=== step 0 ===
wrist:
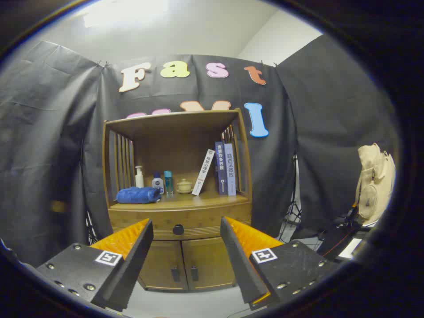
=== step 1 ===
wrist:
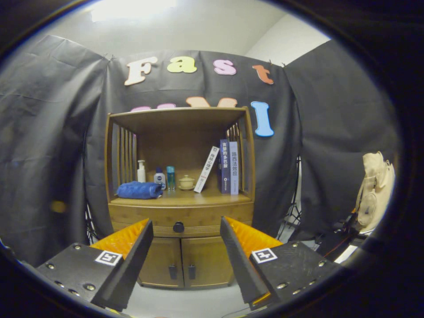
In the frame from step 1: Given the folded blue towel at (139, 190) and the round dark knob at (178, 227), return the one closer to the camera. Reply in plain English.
The round dark knob.

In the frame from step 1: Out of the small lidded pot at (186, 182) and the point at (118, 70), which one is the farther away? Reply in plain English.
The point at (118, 70).

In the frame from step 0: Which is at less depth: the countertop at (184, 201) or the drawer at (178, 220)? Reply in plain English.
Going with the drawer.

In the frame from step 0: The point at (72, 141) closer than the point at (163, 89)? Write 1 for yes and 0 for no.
1

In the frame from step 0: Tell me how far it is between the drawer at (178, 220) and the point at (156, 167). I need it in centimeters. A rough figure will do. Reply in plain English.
About 46 cm.

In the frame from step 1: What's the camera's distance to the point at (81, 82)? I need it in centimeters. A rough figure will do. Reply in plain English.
It's 55 cm away.

